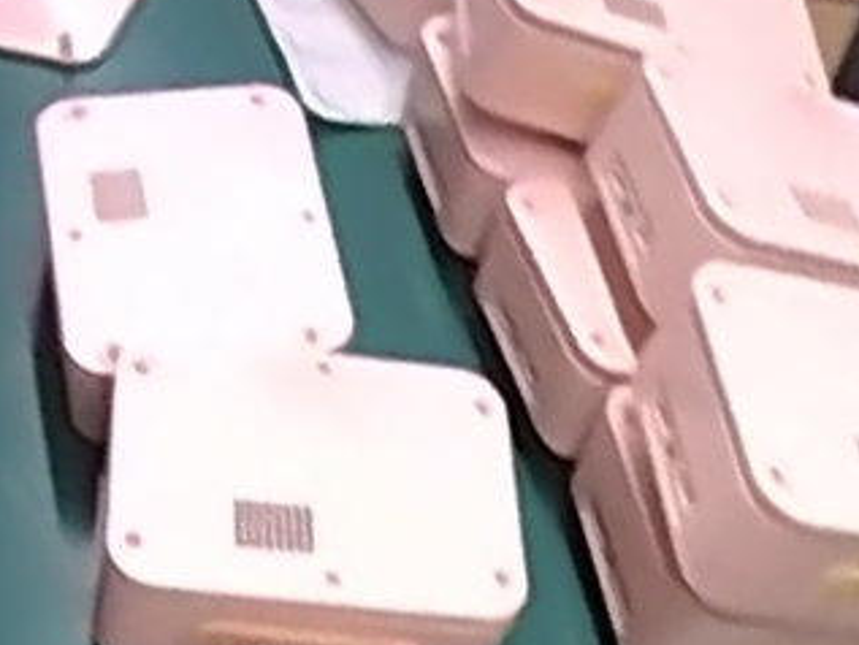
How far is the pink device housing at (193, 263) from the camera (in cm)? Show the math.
Edges: (53, 105), (102, 443)
Physical size ≈ 12.2 cm
Size in the image = √((102 − 53)² + (443 − 105)²) = 342 px
Focal length ≈ 1810 px
Depth = focal length × physical size ÷ size in the image = 1810 × 12.2 ÷ 342 = 64.6 cm
